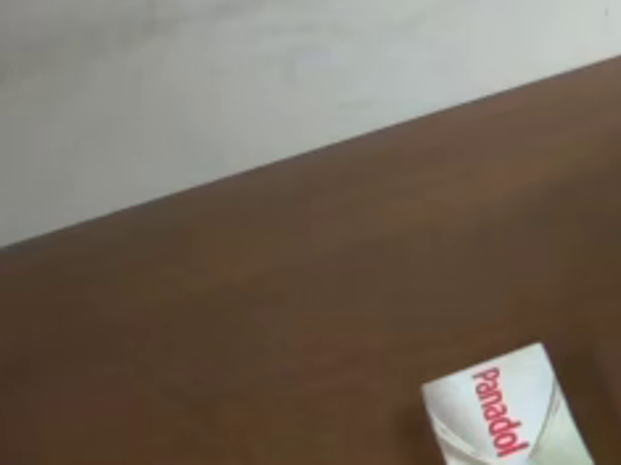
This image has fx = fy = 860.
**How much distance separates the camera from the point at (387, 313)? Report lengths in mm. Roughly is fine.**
436 millimeters

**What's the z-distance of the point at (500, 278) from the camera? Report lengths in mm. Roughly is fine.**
422 millimeters

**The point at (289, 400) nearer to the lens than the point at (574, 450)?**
nope

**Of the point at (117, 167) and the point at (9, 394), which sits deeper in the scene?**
the point at (117, 167)

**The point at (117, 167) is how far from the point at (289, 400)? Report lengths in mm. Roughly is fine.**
312 millimeters

